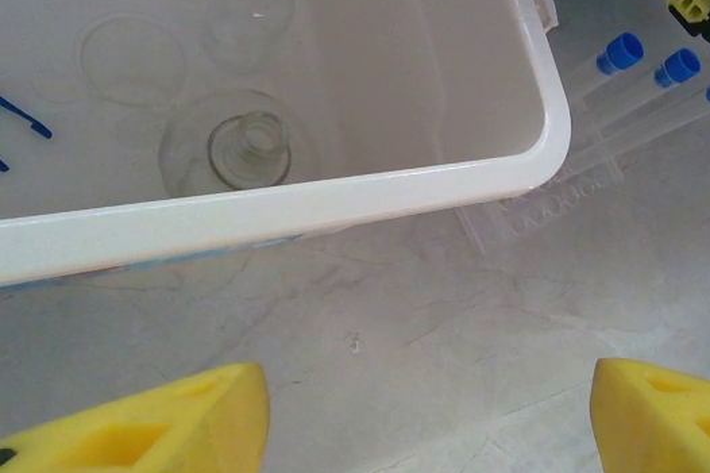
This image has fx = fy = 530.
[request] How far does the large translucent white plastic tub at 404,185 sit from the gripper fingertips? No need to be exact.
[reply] about 3 inches
